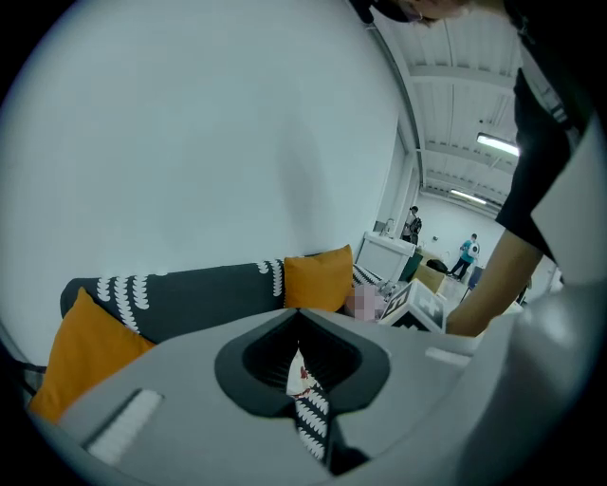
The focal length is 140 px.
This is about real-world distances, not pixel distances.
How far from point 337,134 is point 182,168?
2.477 feet

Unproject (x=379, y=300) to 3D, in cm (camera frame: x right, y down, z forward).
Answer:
(48.3, 36.3, 80.0)

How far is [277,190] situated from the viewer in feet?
1.88

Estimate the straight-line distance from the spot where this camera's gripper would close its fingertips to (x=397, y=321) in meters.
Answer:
0.10

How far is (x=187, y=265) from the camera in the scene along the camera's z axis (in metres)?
0.42

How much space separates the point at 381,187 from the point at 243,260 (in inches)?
57.01

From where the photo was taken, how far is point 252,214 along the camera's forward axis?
1.763 ft

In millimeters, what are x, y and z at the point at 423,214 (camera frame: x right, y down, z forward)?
(4714, -1079, 4582)

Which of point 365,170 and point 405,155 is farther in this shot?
point 405,155

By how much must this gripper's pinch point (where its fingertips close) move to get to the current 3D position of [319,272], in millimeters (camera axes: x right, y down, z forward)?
(67, 85, 531)

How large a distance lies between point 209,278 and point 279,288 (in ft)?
1.04

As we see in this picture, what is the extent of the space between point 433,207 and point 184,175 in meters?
6.78

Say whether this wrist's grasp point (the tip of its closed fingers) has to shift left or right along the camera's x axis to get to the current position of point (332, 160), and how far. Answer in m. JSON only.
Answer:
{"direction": "right", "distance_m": 0.157}

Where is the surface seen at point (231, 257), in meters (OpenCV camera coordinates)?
(-0.281, 0.060, 0.534)

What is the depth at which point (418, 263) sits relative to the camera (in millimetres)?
2155

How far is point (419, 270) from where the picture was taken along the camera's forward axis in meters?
2.20

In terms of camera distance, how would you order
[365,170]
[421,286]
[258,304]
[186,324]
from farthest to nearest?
[365,170] → [258,304] → [186,324] → [421,286]

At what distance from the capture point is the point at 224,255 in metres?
0.51

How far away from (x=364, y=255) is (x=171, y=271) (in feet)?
4.85

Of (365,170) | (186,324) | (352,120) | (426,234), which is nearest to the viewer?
(186,324)

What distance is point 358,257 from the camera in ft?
4.71

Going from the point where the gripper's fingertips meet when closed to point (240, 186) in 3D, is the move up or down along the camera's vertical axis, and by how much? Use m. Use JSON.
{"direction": "up", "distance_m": 0.252}

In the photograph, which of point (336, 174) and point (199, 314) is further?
point (336, 174)

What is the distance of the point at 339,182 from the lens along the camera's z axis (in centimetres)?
82.9

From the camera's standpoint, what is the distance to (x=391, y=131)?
1.12 m

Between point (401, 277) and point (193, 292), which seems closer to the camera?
point (193, 292)

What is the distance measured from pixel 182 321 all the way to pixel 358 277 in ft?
3.45
